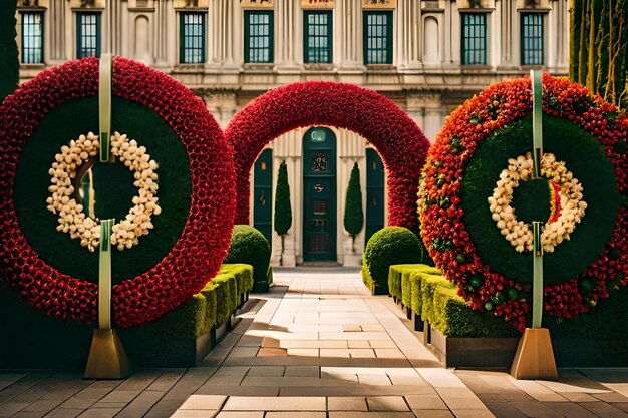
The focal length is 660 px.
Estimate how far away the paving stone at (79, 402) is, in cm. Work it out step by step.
Opposite edges: (60, 407), (98, 399)
True size ≈ 35.2 cm
Apparent size = sqrt((98 - 60)^2 + (407 - 399)^2) = 39 px
Depth = focal length * true size / apparent size = 660 * 35.2 / 39 = 595.7 cm
